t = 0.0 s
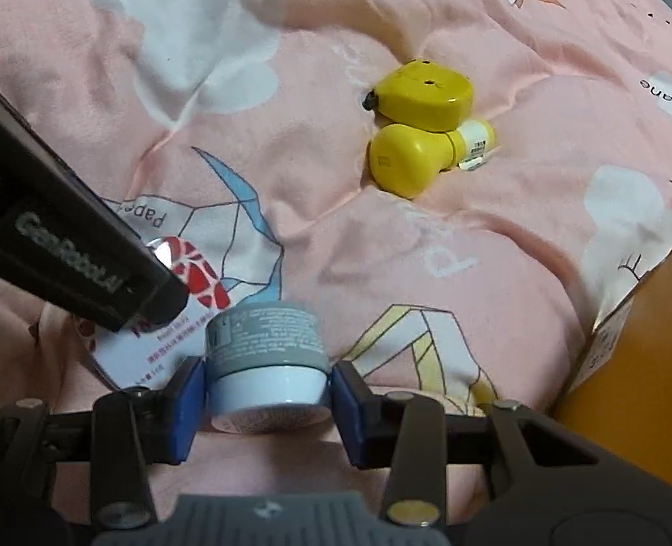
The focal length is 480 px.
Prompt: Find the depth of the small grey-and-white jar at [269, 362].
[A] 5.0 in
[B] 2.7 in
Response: [A] 5.0 in

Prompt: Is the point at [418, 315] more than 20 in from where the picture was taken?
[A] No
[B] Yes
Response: [A] No

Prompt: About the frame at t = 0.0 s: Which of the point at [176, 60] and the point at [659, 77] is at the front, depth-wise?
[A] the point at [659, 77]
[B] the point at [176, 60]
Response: [B] the point at [176, 60]

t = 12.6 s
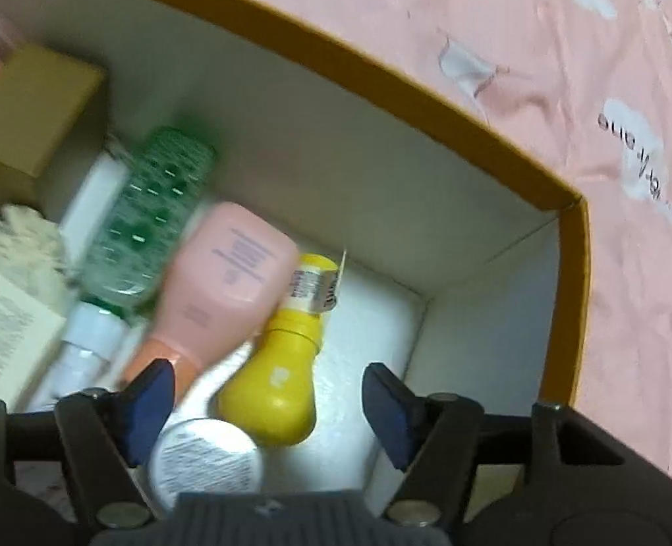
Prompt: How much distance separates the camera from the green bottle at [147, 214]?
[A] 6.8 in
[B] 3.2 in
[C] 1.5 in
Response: [A] 6.8 in

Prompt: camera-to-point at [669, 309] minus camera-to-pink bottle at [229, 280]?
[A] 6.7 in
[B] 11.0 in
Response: [A] 6.7 in

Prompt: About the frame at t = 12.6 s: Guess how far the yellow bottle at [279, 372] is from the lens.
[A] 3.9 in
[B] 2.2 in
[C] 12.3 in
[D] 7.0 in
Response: [D] 7.0 in

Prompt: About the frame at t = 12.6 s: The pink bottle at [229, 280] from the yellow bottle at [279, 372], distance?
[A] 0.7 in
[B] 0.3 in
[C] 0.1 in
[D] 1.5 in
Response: [D] 1.5 in

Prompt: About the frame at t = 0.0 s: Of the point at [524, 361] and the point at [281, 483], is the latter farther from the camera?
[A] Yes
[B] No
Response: [B] No

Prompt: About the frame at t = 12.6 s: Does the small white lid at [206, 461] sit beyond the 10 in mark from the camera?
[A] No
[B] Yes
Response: [A] No

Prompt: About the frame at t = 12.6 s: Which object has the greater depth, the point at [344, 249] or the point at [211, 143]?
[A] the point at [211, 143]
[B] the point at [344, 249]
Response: [B] the point at [344, 249]

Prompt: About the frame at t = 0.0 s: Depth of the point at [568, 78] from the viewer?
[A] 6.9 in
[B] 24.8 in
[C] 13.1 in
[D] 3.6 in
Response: [C] 13.1 in

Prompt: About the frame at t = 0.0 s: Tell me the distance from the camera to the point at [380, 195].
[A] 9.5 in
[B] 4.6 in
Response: [A] 9.5 in

